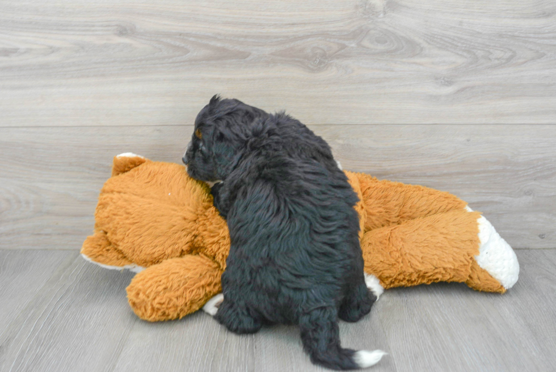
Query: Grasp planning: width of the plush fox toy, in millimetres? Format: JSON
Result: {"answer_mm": 260}
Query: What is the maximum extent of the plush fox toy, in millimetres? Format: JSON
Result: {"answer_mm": 630}
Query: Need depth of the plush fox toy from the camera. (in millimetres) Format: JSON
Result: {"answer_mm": 895}
